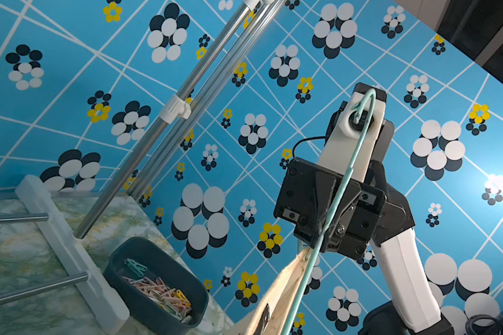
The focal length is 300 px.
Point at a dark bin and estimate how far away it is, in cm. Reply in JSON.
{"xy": [138, 250], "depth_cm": 77.5}
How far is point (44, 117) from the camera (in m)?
0.642
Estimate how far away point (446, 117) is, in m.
0.765
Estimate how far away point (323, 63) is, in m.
0.865
